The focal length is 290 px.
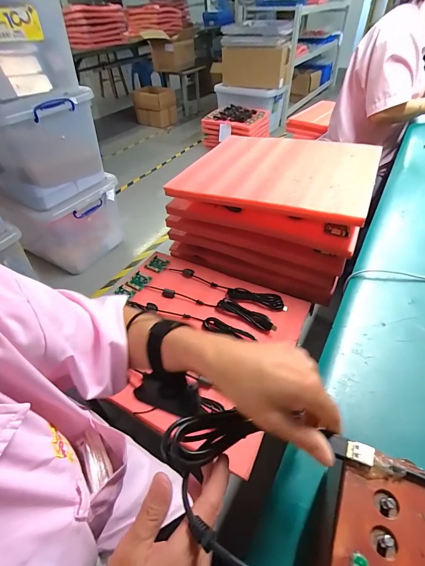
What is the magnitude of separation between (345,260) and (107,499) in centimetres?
66.0

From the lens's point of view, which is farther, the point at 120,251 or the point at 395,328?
the point at 120,251

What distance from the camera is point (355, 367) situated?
356mm

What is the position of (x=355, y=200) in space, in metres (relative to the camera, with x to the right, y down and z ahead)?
(0.332, -0.191, 0.670)

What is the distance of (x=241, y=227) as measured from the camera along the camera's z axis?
75.1cm

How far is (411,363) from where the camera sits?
358 millimetres

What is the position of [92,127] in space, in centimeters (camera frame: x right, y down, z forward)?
(-53.9, -69.8, 129.7)

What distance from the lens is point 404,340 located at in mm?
382

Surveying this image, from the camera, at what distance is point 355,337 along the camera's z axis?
1.267 feet

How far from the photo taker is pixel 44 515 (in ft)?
0.641

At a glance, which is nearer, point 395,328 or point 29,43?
point 395,328

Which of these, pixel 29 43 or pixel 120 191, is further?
pixel 120 191

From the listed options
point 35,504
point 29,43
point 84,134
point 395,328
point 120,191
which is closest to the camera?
point 35,504

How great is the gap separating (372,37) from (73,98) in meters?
1.084

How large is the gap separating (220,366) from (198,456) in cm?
6.9

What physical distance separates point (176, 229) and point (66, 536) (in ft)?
2.421

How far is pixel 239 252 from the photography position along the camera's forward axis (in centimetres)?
80.2

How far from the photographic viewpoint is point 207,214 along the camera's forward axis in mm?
768

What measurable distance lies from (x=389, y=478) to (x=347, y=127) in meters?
1.173

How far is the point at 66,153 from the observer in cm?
124.1

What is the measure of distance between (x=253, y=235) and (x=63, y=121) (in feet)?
3.201

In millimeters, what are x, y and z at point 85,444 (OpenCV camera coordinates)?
(-125, 159, 285)

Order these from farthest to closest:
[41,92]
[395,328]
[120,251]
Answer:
[120,251], [41,92], [395,328]
